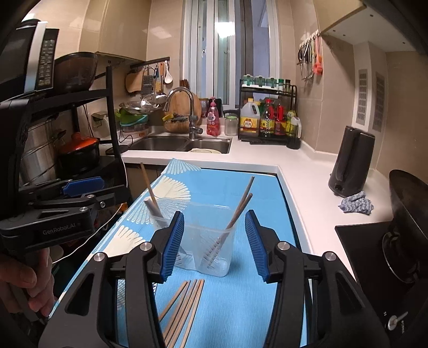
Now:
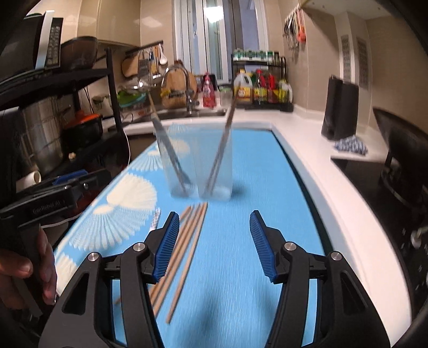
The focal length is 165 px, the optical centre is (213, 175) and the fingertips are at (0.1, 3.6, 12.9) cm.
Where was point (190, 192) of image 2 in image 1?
[185, 261]
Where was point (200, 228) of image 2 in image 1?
[197, 304]
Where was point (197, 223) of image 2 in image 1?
[194, 300]
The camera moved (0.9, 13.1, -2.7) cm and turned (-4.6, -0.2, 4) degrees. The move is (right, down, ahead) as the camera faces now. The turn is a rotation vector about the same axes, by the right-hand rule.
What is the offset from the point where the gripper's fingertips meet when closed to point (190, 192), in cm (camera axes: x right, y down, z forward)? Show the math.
Same point in image 1: (185, 261)
Lens distortion: too large to triangulate
Estimated depth ≈ 35.5 cm
Right of the camera ≈ -5.2 cm
Down from the camera ≈ 3.7 cm
From the fingertips = (right, down, depth) - fingertips = (-5.2, 3.7, 35.5) - (0.1, 3.6, 12.9) = (-5.3, 0.1, 22.6) cm
Is that point where the fingertips would close? no
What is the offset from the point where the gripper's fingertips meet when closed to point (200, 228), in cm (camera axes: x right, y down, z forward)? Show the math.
Same point in image 1: (197, 304)
Lens distortion: too large to triangulate
Estimated depth ≈ 27.8 cm
Right of the camera ≈ -2.3 cm
Down from the camera ≈ 9.2 cm
From the fingertips = (right, down, depth) - fingertips = (-2.3, 9.2, 27.8) - (0.1, 3.6, 12.9) = (-2.4, 5.6, 14.9) cm
Is that point where the fingertips would close? no
